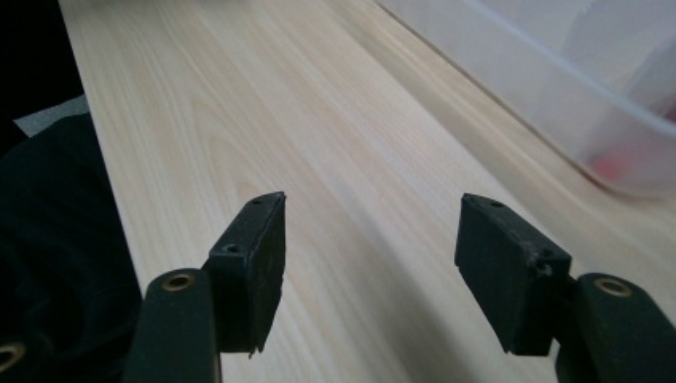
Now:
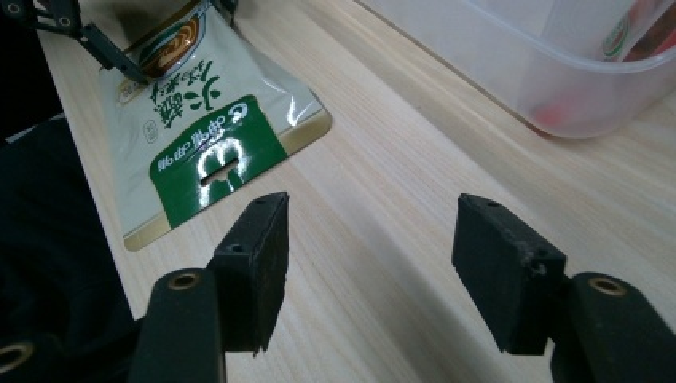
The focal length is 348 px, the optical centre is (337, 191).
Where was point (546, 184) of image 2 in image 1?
[600, 239]
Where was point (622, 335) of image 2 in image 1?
on the gripper
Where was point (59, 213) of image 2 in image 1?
[77, 213]
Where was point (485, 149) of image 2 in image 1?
[536, 195]
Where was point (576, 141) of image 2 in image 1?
[634, 195]
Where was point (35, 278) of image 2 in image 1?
[50, 280]
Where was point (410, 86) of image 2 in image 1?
[456, 119]
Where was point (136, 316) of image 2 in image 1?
hidden
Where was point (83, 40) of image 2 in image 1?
moved
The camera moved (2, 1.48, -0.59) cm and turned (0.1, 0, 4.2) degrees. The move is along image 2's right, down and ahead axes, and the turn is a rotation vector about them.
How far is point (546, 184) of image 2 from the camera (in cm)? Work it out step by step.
In image 1: (600, 239)
Lens distortion: small
Without the rotation = (600, 239) rotated by (-0.1, 0, -4.2) degrees = (603, 220)
Parallax in x = 603 − 546 = 57 px
Pixels from centre = 603 − 337 = 266 px
Depth = (focal length × move right − pixels from centre × move ahead) ÷ parallax = (348 × 2 − 266 × (-0.59)) ÷ 57 = (696 − (-156.94)) ÷ 57 = 852.94 ÷ 57 = 15.0 cm
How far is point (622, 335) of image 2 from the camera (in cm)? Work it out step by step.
In image 1: it moves with the camera, so can't triangulate
Estimated depth ≈ 5.2 cm
